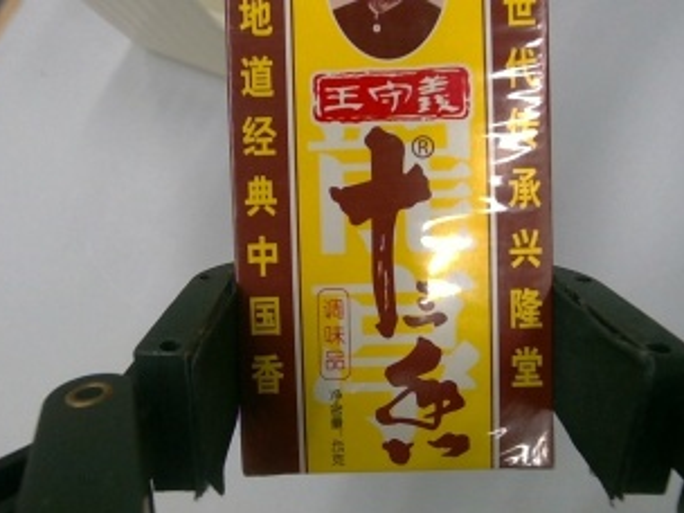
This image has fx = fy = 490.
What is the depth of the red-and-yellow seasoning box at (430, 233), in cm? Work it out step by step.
True size ~ 5.1 cm
Endpoints: (238, 237), (550, 231)
Apparent size = sqrt((550 - 238)**2 + (237 - 231)**2) = 312 px
Distance = focal length * true size / apparent size = 490 * 5.1 / 312 = 8.0 cm
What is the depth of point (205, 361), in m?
0.07
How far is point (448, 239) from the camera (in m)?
0.08
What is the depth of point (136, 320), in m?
0.22
